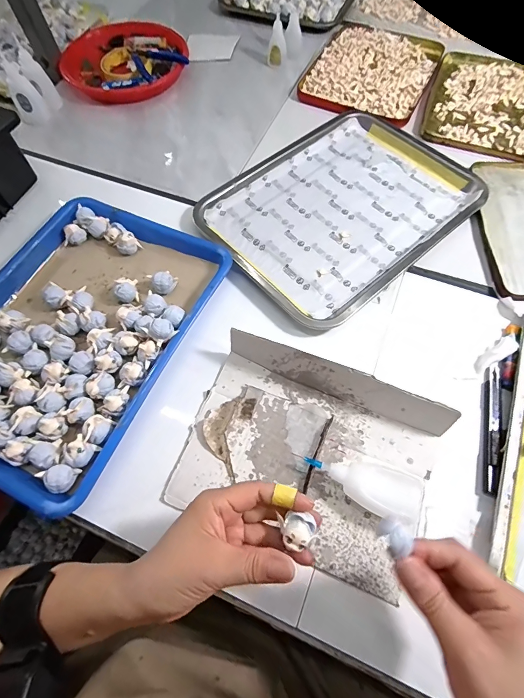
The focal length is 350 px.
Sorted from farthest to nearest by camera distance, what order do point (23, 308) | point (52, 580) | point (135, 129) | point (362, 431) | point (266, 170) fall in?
1. point (135, 129)
2. point (266, 170)
3. point (23, 308)
4. point (362, 431)
5. point (52, 580)

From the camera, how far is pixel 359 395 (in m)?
0.353

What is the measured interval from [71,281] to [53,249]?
61mm

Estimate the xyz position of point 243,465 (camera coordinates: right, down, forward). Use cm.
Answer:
(-1.8, 11.3, 33.9)

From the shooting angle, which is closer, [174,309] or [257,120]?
[174,309]

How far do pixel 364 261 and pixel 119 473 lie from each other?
370 mm

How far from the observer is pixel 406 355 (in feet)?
1.304

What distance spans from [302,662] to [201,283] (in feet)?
1.400

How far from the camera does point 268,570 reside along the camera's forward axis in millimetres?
228

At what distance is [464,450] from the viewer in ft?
1.135

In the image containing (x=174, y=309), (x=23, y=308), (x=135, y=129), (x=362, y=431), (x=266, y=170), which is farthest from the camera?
(x=135, y=129)

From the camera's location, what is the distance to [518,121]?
1.778ft

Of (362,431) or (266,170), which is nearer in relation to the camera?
(362,431)

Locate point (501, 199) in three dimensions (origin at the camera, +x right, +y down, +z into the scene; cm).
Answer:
(32.3, -20.2, 47.4)

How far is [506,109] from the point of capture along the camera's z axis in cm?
55.6

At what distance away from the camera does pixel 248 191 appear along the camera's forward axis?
492 mm

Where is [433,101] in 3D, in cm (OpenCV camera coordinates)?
(27.7, -40.1, 56.7)

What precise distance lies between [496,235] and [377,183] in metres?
0.171

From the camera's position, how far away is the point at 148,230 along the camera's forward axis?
441 mm

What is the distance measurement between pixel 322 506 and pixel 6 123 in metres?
0.594

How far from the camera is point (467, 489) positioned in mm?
334

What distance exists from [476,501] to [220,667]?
26.4cm

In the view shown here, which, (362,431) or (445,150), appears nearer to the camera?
(362,431)
